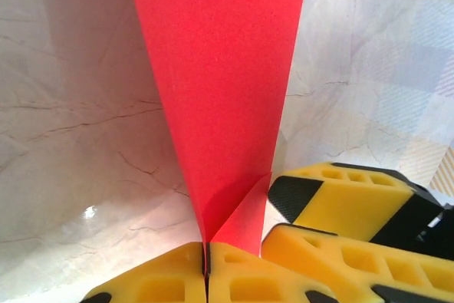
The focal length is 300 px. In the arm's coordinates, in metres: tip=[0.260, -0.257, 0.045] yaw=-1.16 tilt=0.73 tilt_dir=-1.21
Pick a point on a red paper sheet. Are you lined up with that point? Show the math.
Red paper sheet: pixel (219, 19)
Going straight down, the gripper lands at: (153, 213)
Offset right in the image ≈ 0.028 m
Offset up in the image ≈ 0.065 m
Image right, in the arm's axes = (cos(yaw), sin(yaw)) = (cos(-1.16), sin(-1.16)) = (0.399, -0.917)
Image up, in the arm's axes = (-sin(yaw), cos(yaw)) = (0.917, 0.399)
Move = offset right × image right + offset up × image up = 0.028 × (0.399, -0.917) + 0.065 × (0.917, 0.399) = (0.071, 0.000) m
Goal = tip + move = (0.260, -0.257) + (0.071, 0.000) = (0.331, -0.257) m
Length of the move = √(0.071² + 0.000²) = 0.071 m
Lined up (within 0.02 m)? 0.071 ≥ 0.02, so no
